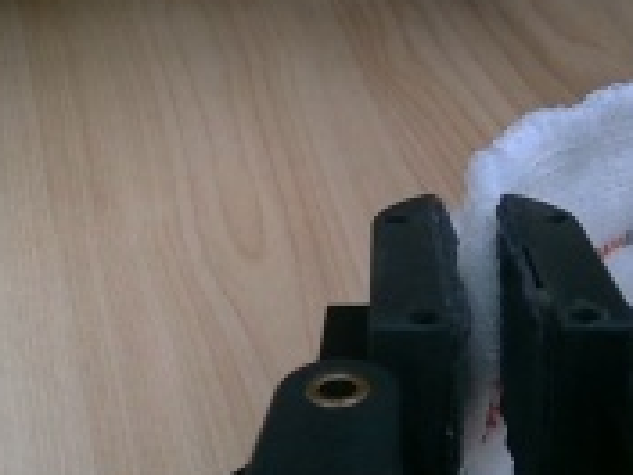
Depth check: is point (x=199, y=430) in front of point (x=59, y=26) from the camera's point of view?
Answer: Yes
Point (x=271, y=73) nearer to the lens than point (x=199, y=239)?
Answer: No
Let me know the depth of point (x=242, y=404). Give it in mm.
Answer: 172 millimeters
Quick one: depth of point (x=138, y=278) (mm)?
Answer: 189 millimeters
Let me know the depth of point (x=257, y=426). Give it in mm.
Answer: 170 millimeters
